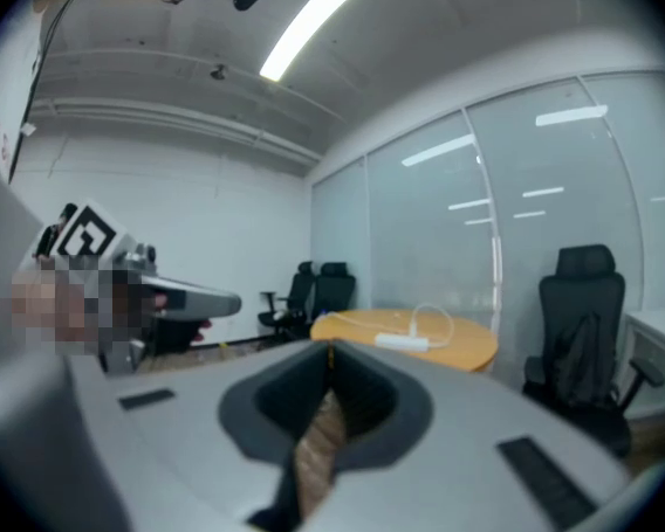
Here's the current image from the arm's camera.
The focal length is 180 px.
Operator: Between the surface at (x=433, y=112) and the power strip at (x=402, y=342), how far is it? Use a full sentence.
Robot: The distance separating the power strip at (x=402, y=342) and the surface at (x=433, y=112) is roughly 184 centimetres.
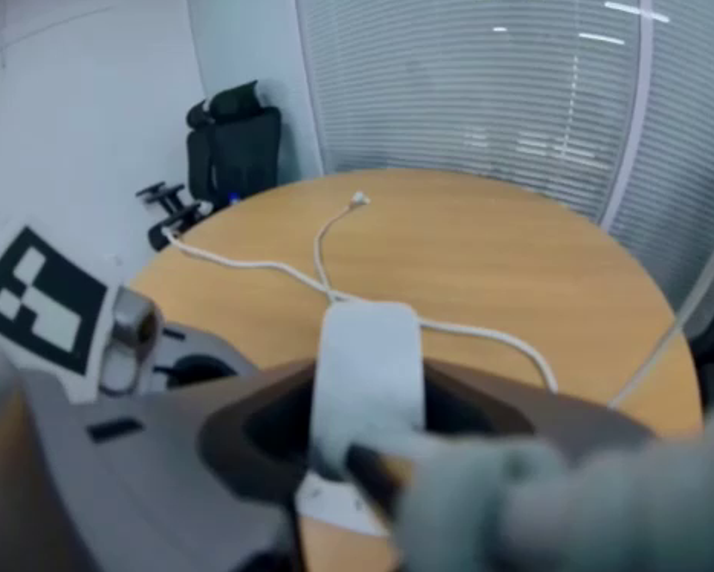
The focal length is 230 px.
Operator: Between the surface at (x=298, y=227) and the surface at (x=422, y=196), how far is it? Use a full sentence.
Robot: The distance separating the surface at (x=422, y=196) and the surface at (x=298, y=227) is roughly 30 centimetres.
